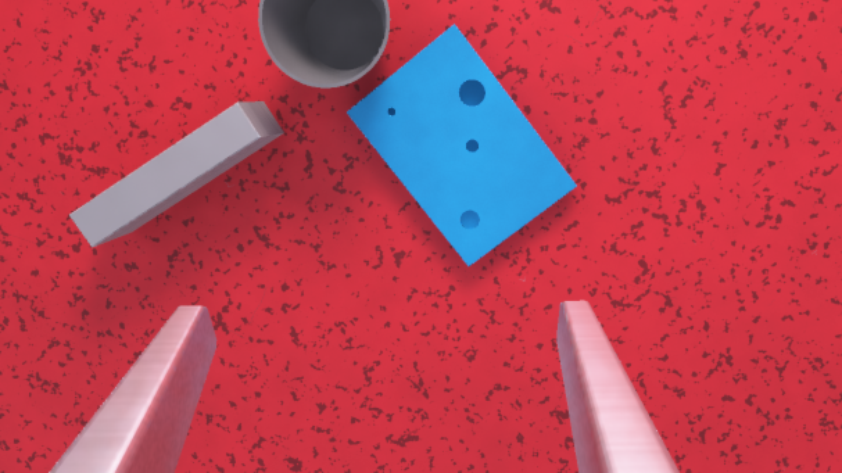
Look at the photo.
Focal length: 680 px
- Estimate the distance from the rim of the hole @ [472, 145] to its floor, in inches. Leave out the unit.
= 0.2
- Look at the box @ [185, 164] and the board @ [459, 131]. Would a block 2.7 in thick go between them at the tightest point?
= no
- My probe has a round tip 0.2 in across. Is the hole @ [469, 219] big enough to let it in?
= yes
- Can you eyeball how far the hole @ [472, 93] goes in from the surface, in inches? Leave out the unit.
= 0.4
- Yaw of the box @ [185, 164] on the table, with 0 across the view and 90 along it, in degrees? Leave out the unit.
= 32
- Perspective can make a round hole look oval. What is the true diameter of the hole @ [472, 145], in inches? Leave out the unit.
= 0.3
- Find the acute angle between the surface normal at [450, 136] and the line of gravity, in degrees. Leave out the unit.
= 0
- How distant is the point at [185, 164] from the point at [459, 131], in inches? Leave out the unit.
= 6.2
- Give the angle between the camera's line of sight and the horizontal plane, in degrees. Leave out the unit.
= 77
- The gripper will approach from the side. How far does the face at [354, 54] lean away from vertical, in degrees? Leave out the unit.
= 90
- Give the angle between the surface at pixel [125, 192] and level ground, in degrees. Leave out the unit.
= 0
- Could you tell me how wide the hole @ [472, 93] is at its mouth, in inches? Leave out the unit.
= 0.6
